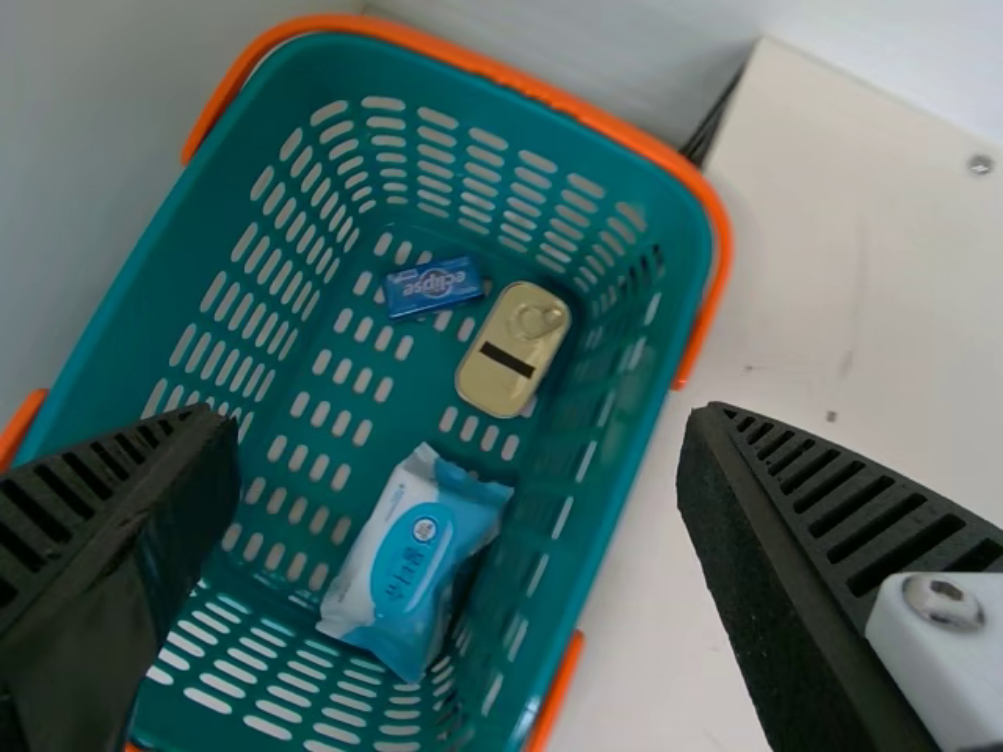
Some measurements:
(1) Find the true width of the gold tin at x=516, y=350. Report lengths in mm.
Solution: About 57 millimetres.
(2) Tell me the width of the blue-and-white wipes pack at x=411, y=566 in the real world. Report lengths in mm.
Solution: Something like 72 millimetres.
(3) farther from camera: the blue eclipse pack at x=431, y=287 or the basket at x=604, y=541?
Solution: The farther one is the blue eclipse pack.
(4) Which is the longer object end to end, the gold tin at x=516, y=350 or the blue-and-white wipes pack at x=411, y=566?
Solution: The blue-and-white wipes pack comes out bigger.
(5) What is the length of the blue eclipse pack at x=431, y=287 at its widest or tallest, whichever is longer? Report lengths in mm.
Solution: It's about 76 millimetres long.
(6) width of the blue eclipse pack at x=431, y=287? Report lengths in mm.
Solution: Around 38 millimetres across.
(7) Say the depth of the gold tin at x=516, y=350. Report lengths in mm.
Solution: Approximately 454 millimetres.
